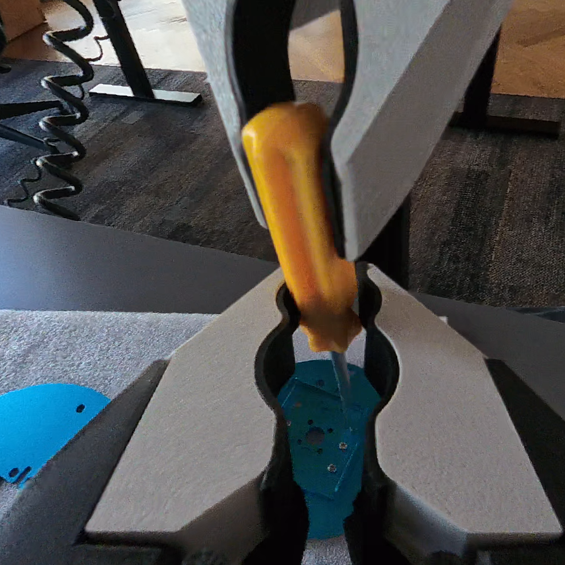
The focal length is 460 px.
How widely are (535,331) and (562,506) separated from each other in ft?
0.57

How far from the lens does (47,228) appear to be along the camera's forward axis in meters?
0.35

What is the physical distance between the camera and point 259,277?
0.28 m

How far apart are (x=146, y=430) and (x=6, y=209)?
36.1 cm

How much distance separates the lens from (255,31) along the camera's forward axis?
0.291ft

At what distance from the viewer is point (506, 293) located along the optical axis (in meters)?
1.10

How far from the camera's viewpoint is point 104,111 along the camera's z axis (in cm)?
217.6

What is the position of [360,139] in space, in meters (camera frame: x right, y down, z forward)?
(0.013, -0.023, 0.077)

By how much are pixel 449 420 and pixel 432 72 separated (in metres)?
0.06

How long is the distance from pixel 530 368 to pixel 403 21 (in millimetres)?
183

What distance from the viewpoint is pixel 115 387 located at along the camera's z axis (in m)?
0.24

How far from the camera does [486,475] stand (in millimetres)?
66

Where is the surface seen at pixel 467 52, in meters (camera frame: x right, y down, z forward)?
(0.028, -0.034, 0.068)

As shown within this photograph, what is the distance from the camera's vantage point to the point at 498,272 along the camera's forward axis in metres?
1.15

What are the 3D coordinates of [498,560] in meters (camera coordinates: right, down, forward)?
(0.028, 0.036, 0.055)

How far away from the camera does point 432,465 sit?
0.07 m

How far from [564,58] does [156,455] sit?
2.35 m
